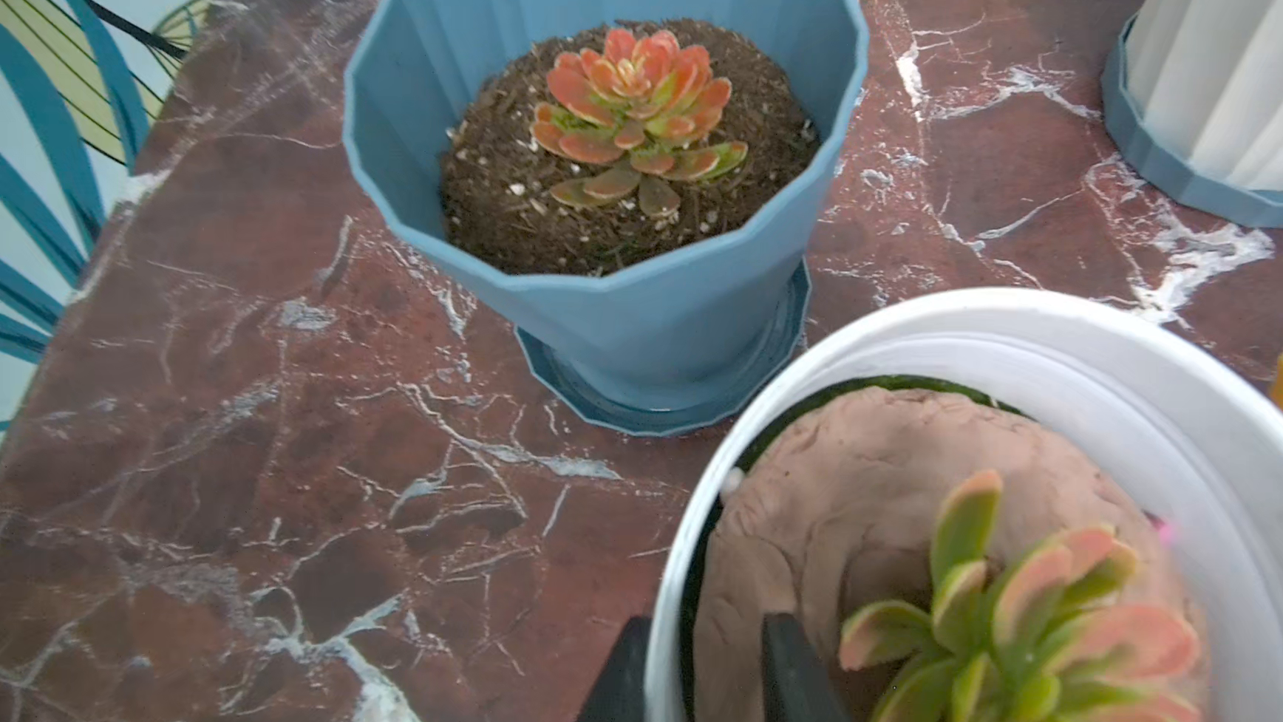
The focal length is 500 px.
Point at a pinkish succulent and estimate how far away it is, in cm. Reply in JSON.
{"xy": [643, 97], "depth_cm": 14.5}
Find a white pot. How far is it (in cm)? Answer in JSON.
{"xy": [1209, 420], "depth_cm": 9.0}
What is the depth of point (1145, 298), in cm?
22.7
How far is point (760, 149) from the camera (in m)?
0.157
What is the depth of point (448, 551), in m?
0.212
